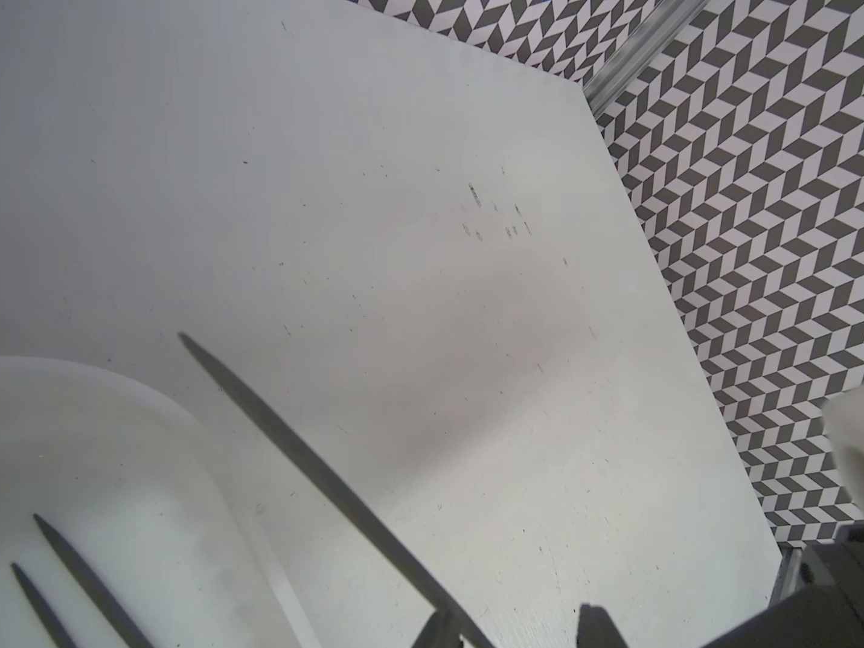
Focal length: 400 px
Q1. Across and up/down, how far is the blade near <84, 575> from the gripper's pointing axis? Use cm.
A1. 16.0 to the left; 4.9 down

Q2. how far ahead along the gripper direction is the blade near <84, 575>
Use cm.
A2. 4.8

